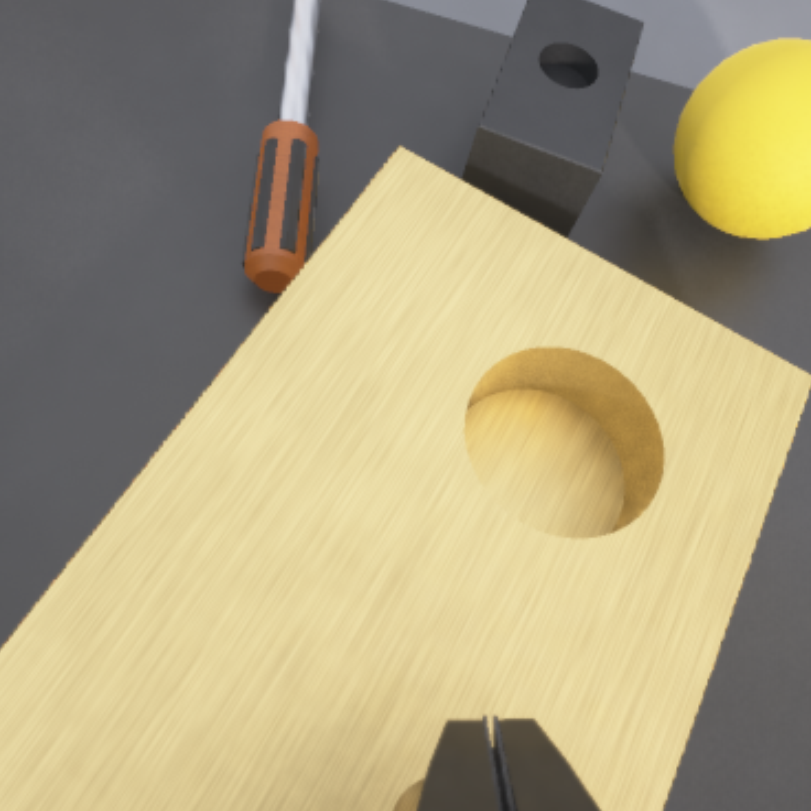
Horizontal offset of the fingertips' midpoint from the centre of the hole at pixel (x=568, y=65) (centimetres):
18.0
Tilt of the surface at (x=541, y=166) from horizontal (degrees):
90
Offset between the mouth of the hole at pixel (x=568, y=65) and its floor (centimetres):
0.7
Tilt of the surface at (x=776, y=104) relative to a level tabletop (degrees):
38
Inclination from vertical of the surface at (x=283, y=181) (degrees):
83
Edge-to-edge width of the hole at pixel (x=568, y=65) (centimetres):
1.7
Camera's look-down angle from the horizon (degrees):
63
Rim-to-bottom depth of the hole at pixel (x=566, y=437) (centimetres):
2.2
